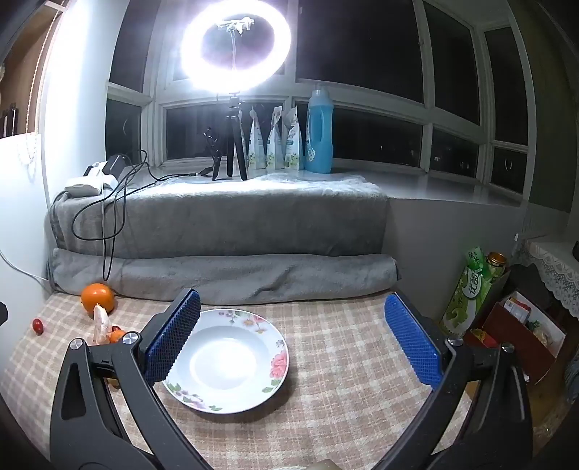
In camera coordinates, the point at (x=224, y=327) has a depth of 31.5 cm.
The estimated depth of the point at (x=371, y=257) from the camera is 44.1 cm.
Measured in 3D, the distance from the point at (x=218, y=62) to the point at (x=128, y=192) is 37.2 cm.
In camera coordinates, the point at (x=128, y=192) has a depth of 36.4 cm.
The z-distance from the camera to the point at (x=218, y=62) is 41.3 cm.
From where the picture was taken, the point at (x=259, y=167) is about 76.4 cm away.
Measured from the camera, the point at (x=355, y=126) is 113.4 cm away.
